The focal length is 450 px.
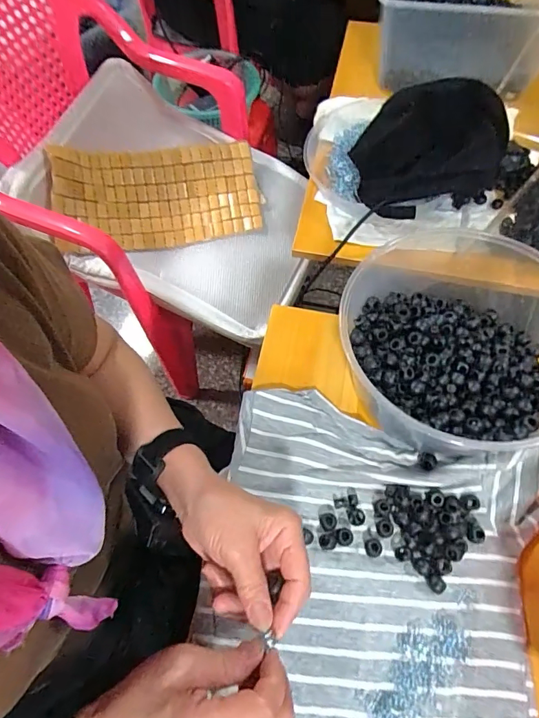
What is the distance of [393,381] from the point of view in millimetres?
405

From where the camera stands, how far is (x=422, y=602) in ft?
1.252

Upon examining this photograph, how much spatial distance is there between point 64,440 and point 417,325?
339 millimetres

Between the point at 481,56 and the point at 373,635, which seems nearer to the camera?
the point at 373,635

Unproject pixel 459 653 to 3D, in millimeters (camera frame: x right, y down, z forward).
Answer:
(154, 240, 363)

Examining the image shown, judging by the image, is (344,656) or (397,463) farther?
(397,463)

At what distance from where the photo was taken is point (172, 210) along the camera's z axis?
84.5 cm

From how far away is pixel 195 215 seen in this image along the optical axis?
33.32 inches

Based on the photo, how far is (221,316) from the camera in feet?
2.464

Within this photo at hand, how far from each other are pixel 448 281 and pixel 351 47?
0.640 meters

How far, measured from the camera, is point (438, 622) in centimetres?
37.4

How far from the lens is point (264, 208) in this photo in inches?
33.22

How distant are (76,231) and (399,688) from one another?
65.2cm

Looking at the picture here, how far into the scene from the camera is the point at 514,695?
0.351 metres

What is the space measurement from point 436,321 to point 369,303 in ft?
0.240

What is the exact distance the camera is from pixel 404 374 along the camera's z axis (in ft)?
1.348

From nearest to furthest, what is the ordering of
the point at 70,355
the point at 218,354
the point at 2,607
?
the point at 2,607, the point at 70,355, the point at 218,354

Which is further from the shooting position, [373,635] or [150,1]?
[150,1]

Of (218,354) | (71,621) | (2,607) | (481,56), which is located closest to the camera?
(2,607)

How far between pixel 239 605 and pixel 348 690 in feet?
0.393

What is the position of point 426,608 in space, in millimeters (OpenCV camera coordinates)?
(133, 212, 380)

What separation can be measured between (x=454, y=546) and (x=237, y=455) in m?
0.209

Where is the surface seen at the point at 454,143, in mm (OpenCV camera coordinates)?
(224, -263, 543)
